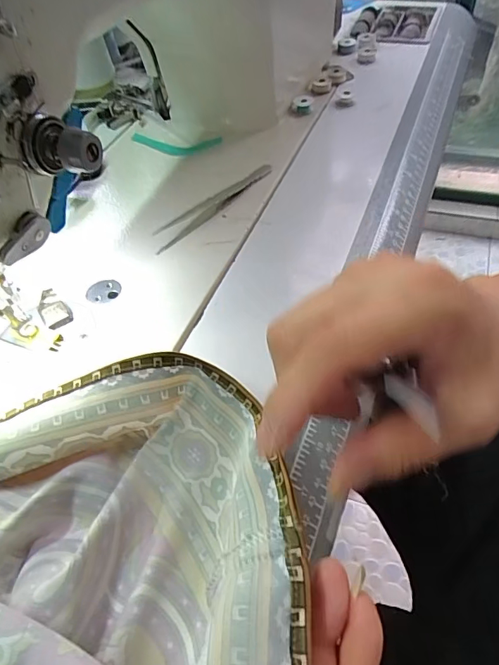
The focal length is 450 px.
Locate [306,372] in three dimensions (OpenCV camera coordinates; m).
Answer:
(0.019, 0.013, 0.150)

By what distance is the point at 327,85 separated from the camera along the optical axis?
45.5cm

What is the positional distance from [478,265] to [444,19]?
3.171ft

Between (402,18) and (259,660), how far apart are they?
646 mm

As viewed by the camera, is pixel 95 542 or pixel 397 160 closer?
pixel 95 542

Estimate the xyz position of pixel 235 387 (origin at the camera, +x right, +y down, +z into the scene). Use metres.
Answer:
(-0.007, 0.027, 0.221)

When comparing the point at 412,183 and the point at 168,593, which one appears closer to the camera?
the point at 168,593

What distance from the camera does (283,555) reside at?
5.91 inches

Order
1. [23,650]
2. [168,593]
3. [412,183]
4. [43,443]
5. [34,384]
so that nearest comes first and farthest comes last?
[23,650], [168,593], [43,443], [34,384], [412,183]

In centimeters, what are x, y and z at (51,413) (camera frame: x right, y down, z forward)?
(-9.7, 4.0, 22.1)

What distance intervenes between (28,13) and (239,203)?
19.2 cm

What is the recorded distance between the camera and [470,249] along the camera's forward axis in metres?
1.38

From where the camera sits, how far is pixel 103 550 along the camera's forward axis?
7.74 inches

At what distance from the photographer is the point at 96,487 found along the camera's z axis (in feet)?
0.71

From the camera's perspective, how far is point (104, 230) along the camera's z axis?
35.4 centimetres

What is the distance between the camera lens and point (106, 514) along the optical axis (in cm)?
20.1

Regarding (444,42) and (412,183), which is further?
(444,42)

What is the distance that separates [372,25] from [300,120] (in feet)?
0.69

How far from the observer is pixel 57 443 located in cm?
21.4

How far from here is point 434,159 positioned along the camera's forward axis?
41.0 centimetres

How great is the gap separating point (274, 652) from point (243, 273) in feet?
0.76

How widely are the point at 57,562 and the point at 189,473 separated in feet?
0.22

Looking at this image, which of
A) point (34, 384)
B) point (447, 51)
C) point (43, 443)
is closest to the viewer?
point (43, 443)
